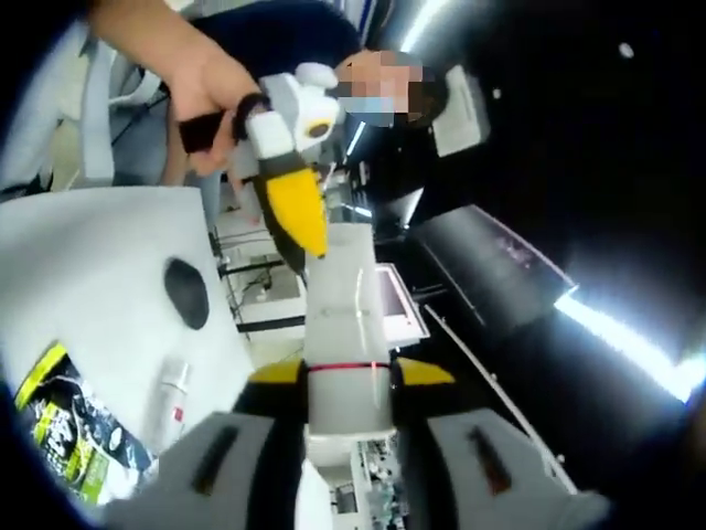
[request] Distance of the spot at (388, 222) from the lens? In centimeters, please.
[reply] Around 152.7cm
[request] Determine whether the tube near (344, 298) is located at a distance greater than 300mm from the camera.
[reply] No
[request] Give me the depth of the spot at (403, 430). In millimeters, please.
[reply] Around 71mm
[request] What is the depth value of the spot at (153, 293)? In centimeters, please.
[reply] Around 19.5cm
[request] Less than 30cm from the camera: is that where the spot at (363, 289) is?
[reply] Yes
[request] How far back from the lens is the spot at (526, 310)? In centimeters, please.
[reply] Around 45.0cm
